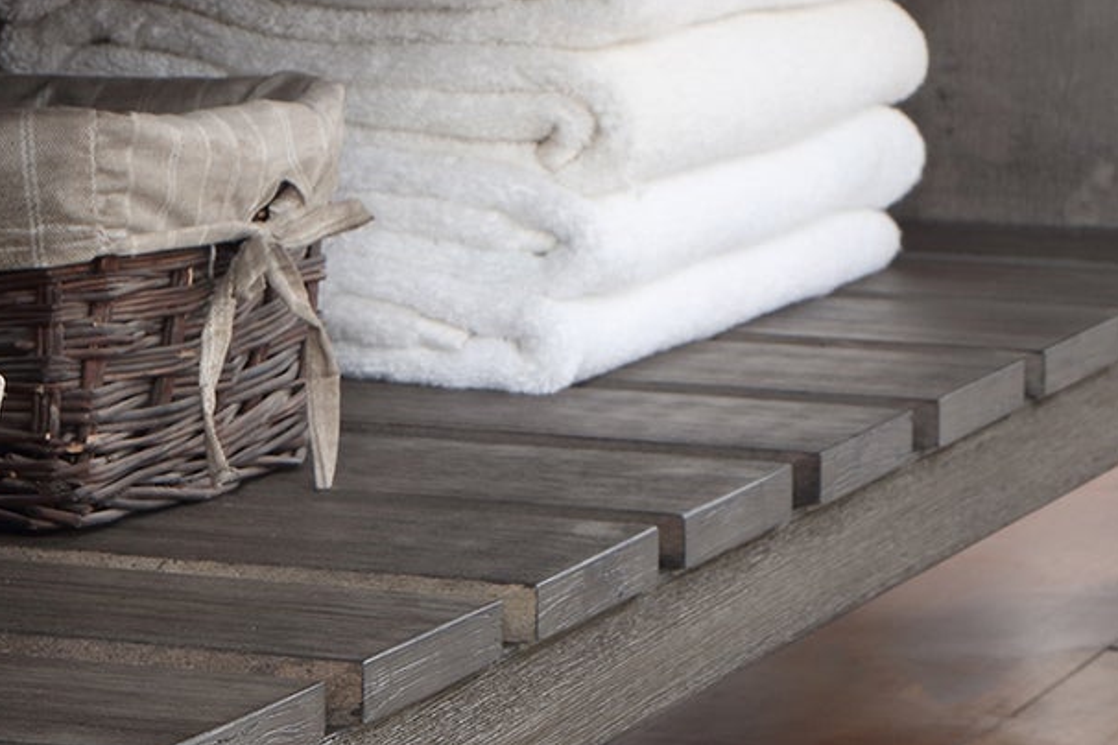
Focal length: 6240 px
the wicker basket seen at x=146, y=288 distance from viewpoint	2.0 m.
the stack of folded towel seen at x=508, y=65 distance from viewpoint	2.2 m.
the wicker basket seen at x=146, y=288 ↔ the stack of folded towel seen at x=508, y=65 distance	0.2 m.
